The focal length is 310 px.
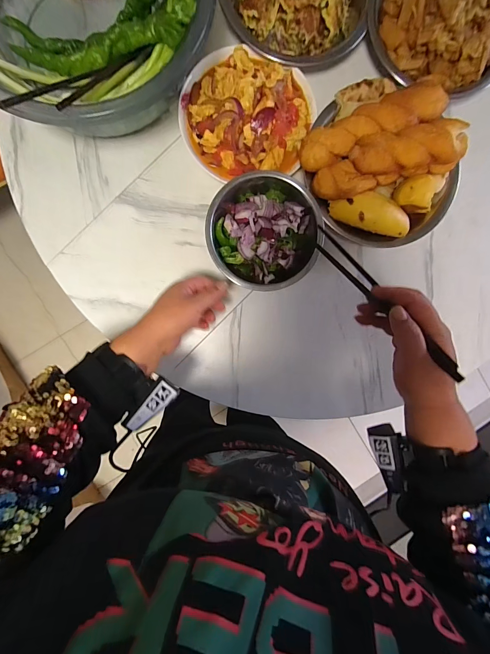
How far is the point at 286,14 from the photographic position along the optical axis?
17.47 inches

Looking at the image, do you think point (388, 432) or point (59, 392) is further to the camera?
point (388, 432)

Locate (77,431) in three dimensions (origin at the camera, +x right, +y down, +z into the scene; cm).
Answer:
(-15.9, 9.9, 29.2)

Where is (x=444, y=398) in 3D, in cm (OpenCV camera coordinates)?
(19.4, 7.0, 30.1)

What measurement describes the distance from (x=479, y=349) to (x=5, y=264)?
1537 millimetres

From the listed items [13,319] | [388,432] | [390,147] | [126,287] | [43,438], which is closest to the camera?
[43,438]

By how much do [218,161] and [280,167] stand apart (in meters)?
0.10

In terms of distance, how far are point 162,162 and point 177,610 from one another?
1.717ft

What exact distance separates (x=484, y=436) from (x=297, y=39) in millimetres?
1406

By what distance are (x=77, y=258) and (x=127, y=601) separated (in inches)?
17.94

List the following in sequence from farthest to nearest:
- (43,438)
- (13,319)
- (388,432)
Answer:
(13,319)
(388,432)
(43,438)

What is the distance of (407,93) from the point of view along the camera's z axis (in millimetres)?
425

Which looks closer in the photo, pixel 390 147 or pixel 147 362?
pixel 147 362

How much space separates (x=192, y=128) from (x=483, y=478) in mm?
555

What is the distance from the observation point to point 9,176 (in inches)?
18.32

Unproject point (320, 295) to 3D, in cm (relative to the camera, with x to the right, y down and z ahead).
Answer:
(12.4, -5.2, 50.9)

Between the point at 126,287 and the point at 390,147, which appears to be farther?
the point at 126,287

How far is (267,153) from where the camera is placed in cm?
45.6

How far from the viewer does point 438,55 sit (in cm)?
47.0

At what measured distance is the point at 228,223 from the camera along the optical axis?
1.527ft

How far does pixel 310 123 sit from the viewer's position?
468 mm

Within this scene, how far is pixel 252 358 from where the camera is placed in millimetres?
508

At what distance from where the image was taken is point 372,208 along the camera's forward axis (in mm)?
431
